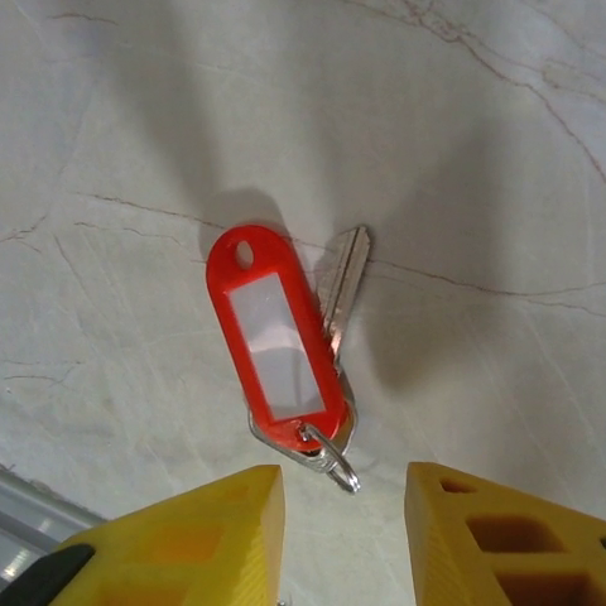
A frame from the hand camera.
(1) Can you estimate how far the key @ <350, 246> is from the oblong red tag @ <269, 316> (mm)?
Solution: Looks like 24 mm.
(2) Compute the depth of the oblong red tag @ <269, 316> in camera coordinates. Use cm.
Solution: 10.5 cm.
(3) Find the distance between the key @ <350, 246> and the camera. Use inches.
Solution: Close to 3.7 in.
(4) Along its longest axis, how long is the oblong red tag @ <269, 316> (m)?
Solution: Probably 0.049 m.
